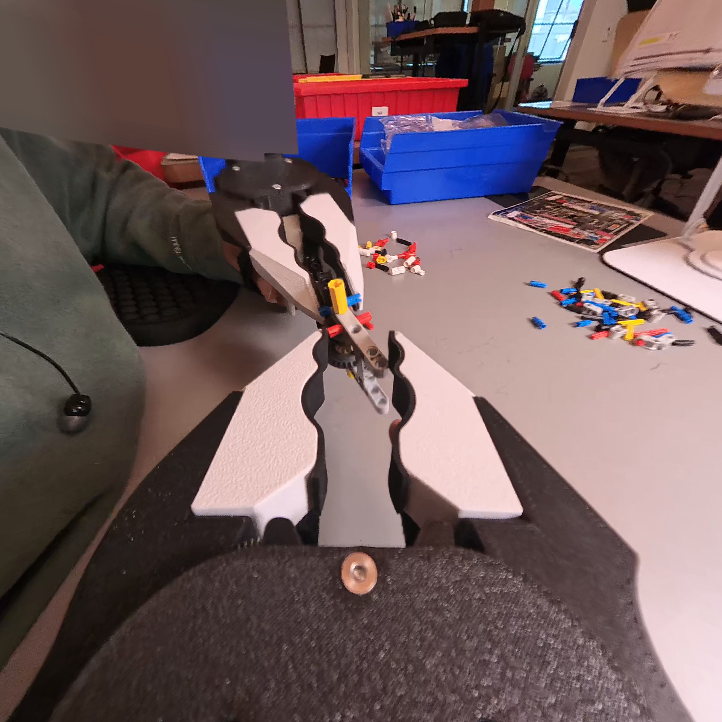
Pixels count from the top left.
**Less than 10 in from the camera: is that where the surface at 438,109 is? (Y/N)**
N.

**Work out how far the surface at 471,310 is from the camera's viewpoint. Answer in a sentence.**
The distance between the lens and the surface at 471,310 is 12.0 in.

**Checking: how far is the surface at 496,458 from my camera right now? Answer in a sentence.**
The surface at 496,458 has a depth from the camera of 2.9 in.

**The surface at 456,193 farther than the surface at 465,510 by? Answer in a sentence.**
The front-to-back separation from the surface at 465,510 back to the surface at 456,193 is 18.4 in.

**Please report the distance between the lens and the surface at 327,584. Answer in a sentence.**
Relative to the camera, the surface at 327,584 sits at a depth of 1.9 in.

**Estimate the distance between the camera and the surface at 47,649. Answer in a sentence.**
From the viewpoint of this photo, the surface at 47,649 is 5.2 in away.

